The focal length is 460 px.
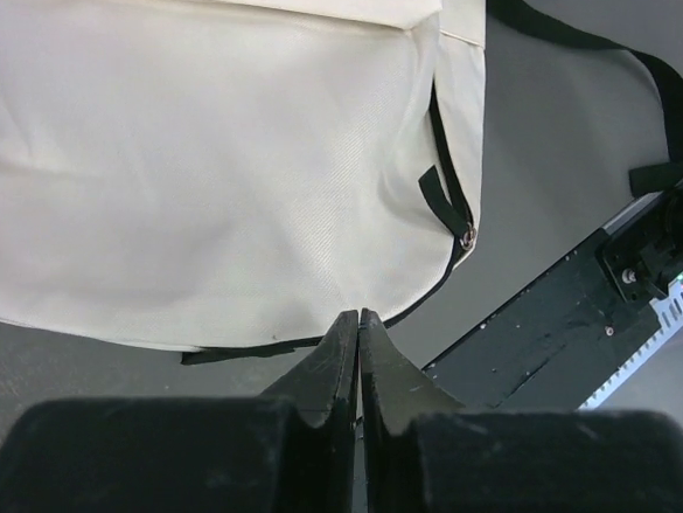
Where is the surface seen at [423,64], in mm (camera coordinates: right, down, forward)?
(45, -105, 250)

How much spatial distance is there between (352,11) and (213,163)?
106 millimetres

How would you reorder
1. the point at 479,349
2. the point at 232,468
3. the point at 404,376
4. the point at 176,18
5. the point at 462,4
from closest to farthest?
1. the point at 232,468
2. the point at 404,376
3. the point at 176,18
4. the point at 462,4
5. the point at 479,349

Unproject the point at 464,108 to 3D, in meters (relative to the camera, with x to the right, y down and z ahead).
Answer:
(0.078, -0.095, 0.290)

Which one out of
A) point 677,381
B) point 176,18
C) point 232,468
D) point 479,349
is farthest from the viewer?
point 677,381

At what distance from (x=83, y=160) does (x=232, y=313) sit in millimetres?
113

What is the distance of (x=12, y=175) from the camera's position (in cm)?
24.0

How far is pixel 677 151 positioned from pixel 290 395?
49.8 cm

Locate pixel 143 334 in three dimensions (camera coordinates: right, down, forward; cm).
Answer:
(-11.2, 4.4, 25.9)

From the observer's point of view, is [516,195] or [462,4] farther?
[516,195]

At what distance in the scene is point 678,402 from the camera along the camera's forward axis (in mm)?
424

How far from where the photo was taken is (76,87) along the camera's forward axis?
0.23 m

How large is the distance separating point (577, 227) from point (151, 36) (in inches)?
14.08

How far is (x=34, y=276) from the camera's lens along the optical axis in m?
0.25

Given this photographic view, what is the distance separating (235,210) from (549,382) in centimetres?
29.9

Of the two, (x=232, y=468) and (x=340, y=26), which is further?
(x=340, y=26)

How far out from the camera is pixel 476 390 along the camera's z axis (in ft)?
1.19

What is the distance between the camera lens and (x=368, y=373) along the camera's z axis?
0.308 ft

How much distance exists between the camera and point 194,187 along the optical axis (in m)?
0.25

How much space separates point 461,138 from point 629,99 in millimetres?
247

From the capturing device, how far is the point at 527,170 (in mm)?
383

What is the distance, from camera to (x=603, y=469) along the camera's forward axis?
1.18 inches

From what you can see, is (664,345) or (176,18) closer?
(176,18)
